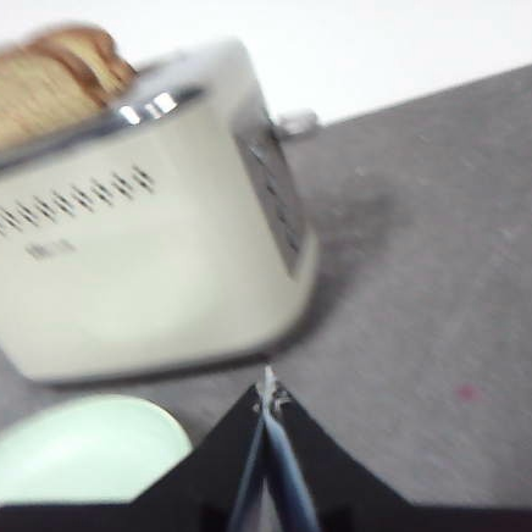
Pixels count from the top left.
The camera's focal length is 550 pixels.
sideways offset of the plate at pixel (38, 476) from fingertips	Left 14.6 centimetres
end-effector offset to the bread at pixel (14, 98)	Left 14.8 centimetres, then up 6.1 centimetres, then forward 22.9 centimetres
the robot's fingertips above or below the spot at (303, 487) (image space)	Above
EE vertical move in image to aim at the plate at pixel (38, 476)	Down
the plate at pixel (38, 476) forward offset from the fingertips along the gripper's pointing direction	17.2 centimetres
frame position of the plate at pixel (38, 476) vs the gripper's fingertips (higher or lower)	Lower
